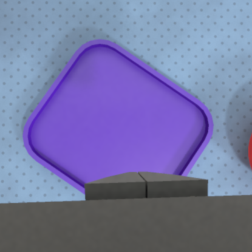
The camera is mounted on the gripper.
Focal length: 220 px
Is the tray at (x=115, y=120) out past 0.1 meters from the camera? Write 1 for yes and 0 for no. 1
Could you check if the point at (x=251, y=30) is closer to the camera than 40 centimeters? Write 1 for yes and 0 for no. 1
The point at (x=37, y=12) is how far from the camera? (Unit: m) About 0.241 meters
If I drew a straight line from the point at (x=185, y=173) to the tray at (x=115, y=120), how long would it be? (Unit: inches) About 3.7 inches
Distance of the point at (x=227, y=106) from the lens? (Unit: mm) About 249 millimeters
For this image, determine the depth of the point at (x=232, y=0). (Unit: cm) About 25.2 centimeters
